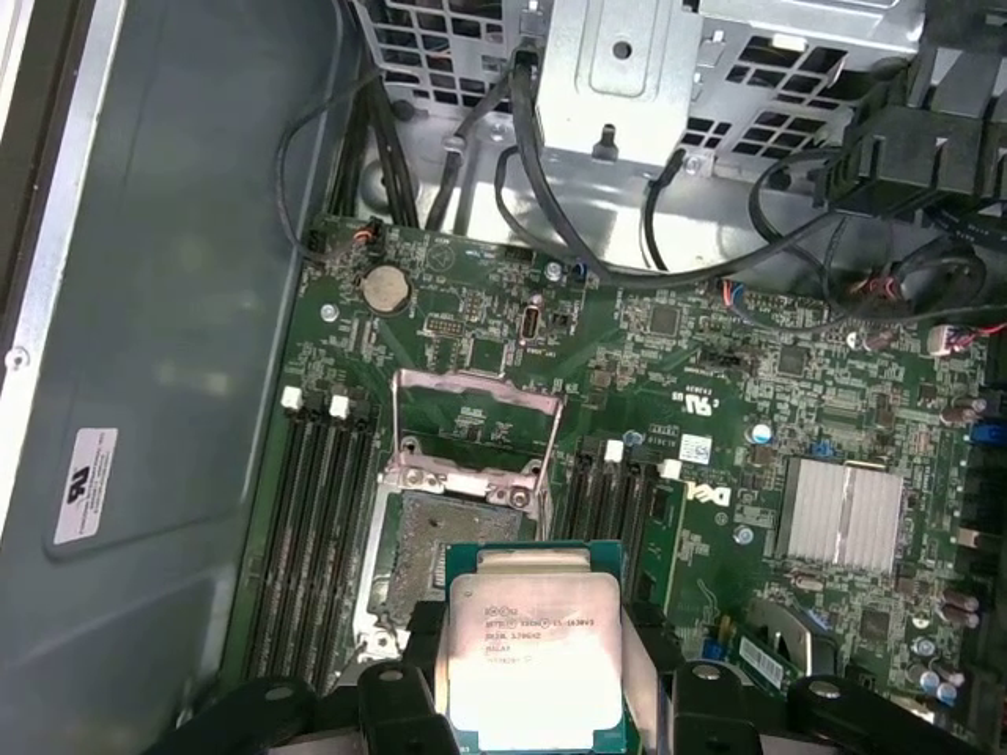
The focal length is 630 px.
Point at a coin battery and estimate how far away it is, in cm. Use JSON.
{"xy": [381, 285], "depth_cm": 27.3}
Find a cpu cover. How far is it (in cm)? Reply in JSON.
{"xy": [477, 386], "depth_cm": 27.3}
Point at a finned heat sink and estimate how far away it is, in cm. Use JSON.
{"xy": [842, 511], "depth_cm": 25.7}
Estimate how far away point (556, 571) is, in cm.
15.9
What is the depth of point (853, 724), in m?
0.096
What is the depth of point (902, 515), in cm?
26.6
